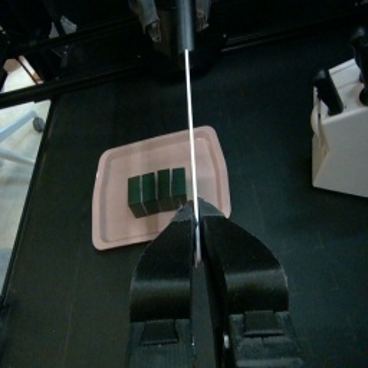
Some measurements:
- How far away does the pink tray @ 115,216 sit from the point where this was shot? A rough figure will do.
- Its depth is about 0.37 metres.
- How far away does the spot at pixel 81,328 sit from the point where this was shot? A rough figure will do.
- Its depth is about 0.31 metres.
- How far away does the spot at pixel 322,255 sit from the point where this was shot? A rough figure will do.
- Its depth is about 0.31 metres.
